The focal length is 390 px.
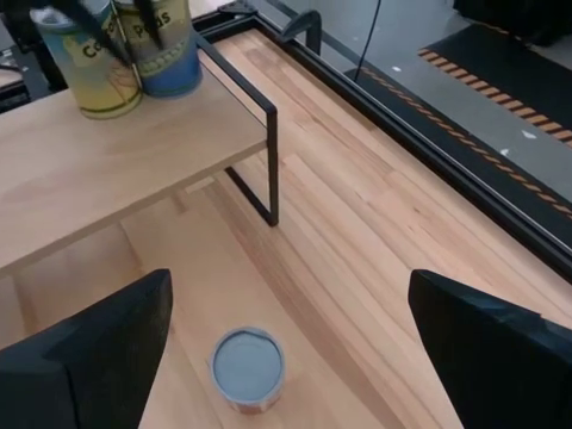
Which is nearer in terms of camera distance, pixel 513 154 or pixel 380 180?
pixel 380 180

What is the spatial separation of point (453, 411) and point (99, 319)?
1.248 ft

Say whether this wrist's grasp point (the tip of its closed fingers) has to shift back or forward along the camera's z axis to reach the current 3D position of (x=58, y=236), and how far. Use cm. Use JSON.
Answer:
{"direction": "forward", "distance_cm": 18.7}

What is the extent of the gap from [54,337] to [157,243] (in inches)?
16.46

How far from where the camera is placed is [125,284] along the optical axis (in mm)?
433

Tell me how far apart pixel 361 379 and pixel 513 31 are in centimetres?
255.9

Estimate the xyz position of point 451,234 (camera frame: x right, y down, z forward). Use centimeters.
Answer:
(19.6, 2.4, 47.6)

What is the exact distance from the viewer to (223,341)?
0.341 metres

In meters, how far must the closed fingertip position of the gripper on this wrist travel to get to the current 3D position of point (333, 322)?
0.317

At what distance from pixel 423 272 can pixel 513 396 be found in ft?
0.125

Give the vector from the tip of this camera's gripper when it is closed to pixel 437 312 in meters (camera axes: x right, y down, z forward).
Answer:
(0.034, 0.005, -0.014)

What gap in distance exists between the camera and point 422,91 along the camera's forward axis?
2.022m

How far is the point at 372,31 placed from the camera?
7.803 ft

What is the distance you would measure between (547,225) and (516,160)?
344mm

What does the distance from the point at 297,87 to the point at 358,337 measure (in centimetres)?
42.1

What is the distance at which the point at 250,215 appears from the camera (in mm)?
492

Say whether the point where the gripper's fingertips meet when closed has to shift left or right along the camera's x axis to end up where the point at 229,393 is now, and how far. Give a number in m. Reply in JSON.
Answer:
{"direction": "left", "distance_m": 0.051}

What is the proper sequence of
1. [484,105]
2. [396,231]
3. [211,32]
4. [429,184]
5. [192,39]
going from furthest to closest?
[484,105] → [211,32] → [429,184] → [396,231] → [192,39]

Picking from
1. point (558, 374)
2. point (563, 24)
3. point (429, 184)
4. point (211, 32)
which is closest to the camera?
point (558, 374)

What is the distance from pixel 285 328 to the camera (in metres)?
0.405

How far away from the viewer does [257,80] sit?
0.662m

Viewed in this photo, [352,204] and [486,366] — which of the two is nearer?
[486,366]

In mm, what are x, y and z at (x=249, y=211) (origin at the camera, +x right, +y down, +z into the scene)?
(-47, -4, 494)

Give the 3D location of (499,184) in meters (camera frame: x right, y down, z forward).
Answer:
(0.876, -0.125, 1.647)

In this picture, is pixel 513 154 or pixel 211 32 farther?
pixel 513 154

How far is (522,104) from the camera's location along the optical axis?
1.946m

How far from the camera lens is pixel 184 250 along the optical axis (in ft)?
1.507
